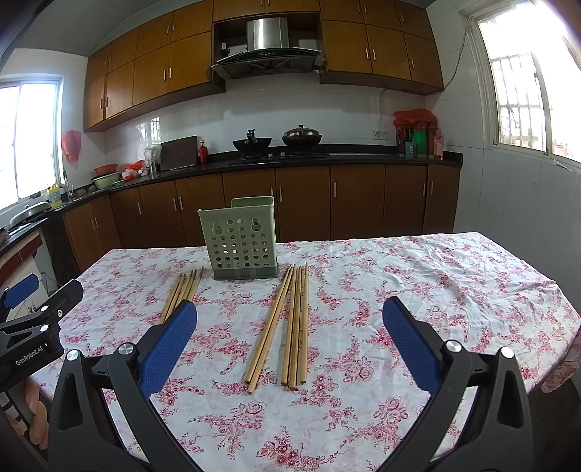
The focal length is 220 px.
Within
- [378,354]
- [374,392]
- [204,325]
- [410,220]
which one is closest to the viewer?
[374,392]

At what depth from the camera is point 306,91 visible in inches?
66.86

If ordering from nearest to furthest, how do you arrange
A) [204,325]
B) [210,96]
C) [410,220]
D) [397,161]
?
1. [204,325]
2. [397,161]
3. [410,220]
4. [210,96]

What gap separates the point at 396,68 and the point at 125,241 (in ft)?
9.058

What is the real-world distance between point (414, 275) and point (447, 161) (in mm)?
1572

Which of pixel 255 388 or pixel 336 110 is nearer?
pixel 255 388

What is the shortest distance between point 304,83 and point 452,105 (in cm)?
133.8

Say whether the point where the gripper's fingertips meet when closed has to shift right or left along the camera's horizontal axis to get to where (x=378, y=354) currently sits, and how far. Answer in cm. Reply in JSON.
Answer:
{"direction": "right", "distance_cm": 10.6}

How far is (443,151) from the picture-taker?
1542 mm

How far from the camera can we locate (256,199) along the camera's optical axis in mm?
407

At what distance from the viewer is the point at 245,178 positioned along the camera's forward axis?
1.457 metres

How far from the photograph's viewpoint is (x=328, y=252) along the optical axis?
491 millimetres

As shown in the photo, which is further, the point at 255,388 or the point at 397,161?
the point at 397,161

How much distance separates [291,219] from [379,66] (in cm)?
143.0

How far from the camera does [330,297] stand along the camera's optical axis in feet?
1.136

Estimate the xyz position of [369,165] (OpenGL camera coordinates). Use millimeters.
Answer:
(547, 488, -1423)

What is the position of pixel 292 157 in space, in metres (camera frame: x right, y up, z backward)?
(0.014, 0.565, -1.540)

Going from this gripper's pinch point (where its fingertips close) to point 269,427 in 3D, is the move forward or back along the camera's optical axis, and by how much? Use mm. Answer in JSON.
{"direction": "forward", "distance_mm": 26}

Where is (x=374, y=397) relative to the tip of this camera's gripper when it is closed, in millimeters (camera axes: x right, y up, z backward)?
(87, -132, -48)

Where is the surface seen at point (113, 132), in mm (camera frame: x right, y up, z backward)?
(-2027, 1182, -1759)

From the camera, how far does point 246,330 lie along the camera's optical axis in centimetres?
28.6

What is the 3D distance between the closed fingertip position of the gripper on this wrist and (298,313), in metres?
0.197

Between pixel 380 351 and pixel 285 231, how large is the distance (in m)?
1.394

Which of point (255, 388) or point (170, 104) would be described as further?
point (170, 104)

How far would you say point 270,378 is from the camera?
213mm

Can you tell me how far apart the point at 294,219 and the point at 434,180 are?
1.131m

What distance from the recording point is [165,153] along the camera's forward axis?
1.817 meters
